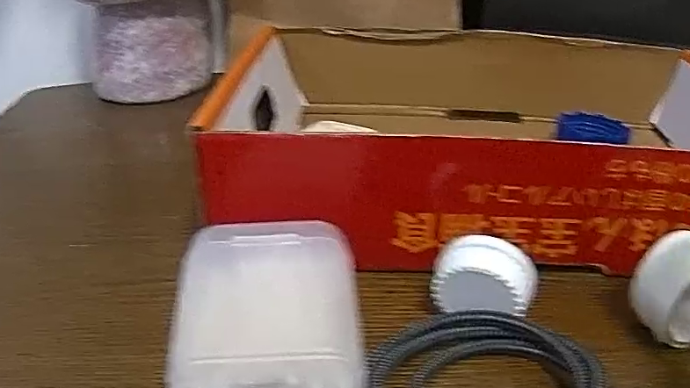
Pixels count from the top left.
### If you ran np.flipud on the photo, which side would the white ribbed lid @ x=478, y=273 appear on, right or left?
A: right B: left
A: right

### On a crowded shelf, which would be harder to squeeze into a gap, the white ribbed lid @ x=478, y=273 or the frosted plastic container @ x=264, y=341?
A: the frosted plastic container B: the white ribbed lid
A: the frosted plastic container

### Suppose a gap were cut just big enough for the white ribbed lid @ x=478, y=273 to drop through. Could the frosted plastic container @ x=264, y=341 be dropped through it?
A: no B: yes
A: no

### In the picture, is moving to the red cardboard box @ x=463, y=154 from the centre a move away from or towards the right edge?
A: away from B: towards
B: towards

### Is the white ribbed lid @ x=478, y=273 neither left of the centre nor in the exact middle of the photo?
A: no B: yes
B: yes

